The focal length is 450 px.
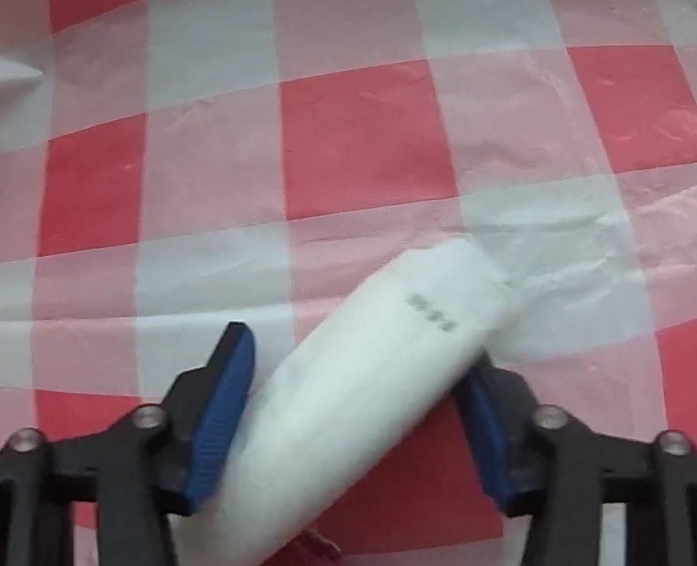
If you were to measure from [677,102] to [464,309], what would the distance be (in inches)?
4.99

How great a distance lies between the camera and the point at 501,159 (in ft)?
0.44

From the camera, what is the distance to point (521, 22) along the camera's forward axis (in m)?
0.14

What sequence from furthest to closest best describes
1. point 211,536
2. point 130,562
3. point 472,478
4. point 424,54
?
point 424,54
point 472,478
point 211,536
point 130,562

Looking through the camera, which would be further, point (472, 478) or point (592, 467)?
point (472, 478)

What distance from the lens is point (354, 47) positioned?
0.14 meters

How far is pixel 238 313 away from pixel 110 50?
13.0cm

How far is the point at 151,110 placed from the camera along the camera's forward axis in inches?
6.02

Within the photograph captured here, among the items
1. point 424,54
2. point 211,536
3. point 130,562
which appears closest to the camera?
point 130,562

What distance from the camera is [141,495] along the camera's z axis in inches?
2.45

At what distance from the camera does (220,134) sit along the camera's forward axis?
0.485 feet

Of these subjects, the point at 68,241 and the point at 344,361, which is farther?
the point at 68,241

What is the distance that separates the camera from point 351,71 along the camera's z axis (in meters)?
0.14

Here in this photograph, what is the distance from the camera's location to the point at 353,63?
14.4 centimetres

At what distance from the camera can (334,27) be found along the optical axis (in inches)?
5.67

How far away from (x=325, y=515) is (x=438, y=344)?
0.225ft

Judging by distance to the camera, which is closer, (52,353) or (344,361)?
(344,361)

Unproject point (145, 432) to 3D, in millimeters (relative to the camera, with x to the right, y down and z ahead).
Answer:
(-39, 30, 77)

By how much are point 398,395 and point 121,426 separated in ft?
0.19

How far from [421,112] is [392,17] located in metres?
0.04

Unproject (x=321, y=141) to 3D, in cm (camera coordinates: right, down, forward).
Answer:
(-0.9, -4.7, 14.2)

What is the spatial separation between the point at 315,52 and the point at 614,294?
0.434 ft

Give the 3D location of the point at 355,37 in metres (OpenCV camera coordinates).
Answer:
(0.003, -0.088, 0.143)
